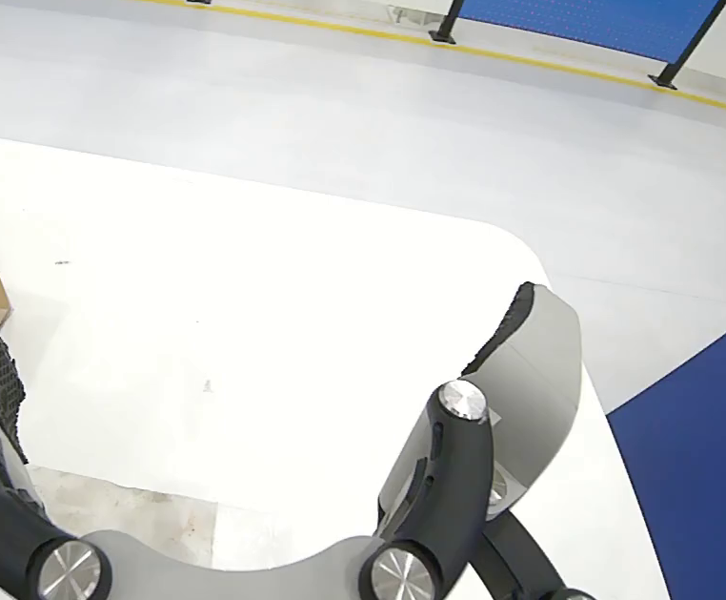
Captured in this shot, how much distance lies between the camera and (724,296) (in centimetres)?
182.9

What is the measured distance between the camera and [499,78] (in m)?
2.558

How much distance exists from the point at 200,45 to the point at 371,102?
861 mm

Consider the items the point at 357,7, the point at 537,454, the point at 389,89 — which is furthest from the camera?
the point at 357,7

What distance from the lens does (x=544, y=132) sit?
7.446ft

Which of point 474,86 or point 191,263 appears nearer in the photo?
point 191,263

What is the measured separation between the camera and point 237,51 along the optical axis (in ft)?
6.671

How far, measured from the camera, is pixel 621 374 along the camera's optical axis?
142.3 centimetres

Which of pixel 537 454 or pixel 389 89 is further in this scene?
pixel 389 89

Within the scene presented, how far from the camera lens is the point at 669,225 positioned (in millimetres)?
2030

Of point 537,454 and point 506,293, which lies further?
point 506,293

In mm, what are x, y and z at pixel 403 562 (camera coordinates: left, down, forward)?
(-5, 34, 64)

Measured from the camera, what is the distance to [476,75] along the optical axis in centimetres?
250.6

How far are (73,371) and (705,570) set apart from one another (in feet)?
2.426

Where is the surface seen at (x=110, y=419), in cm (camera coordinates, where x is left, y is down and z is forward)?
(15.9, 7.7, 26.6)

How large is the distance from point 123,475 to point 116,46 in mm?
2221

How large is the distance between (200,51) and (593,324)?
6.306ft

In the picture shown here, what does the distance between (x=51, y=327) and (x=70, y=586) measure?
30.0 cm

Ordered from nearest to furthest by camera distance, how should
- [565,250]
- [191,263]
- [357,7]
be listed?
[191,263]
[565,250]
[357,7]

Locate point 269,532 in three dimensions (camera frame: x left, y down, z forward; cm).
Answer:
(5.5, 13.3, 26.1)

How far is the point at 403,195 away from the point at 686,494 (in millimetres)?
1202

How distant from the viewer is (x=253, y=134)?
1643 mm

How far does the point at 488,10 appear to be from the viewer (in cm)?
267.3
